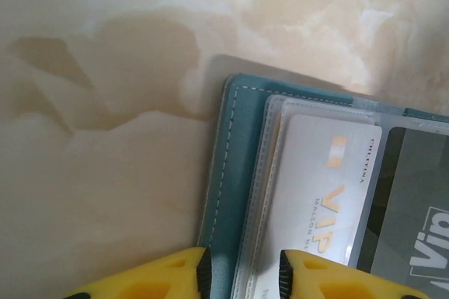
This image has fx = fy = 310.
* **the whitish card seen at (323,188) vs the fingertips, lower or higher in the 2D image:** Higher
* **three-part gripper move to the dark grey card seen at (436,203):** Right by 74 millimetres / up by 2 millimetres / forward by 28 millimetres
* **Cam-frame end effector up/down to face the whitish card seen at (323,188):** Up
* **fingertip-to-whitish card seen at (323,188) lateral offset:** Right by 27 millimetres
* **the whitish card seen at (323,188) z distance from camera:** 105 millimetres
